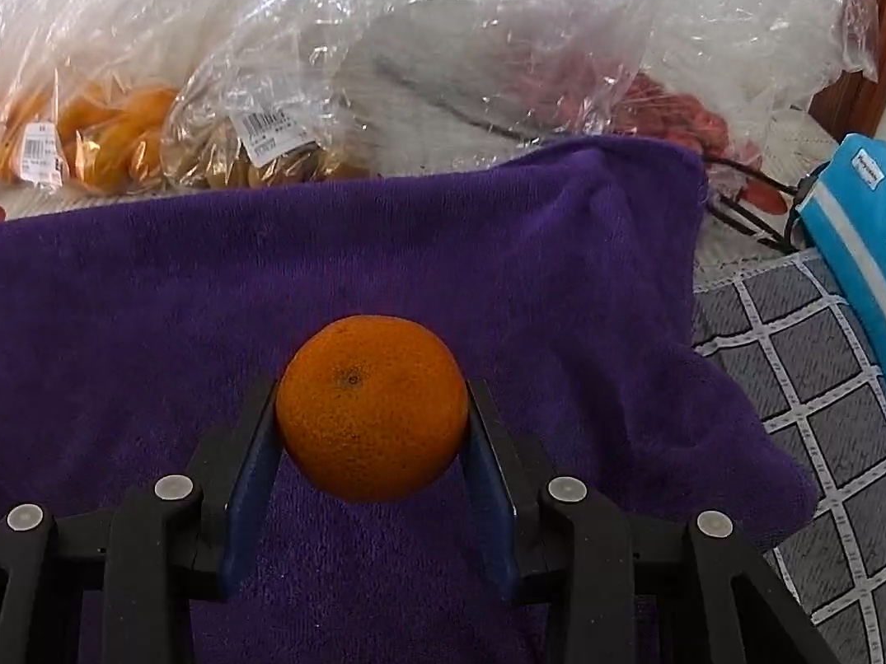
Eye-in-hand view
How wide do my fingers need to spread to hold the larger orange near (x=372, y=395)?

3.9 centimetres

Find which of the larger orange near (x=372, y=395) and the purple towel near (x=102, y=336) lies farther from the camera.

My answer is the purple towel.

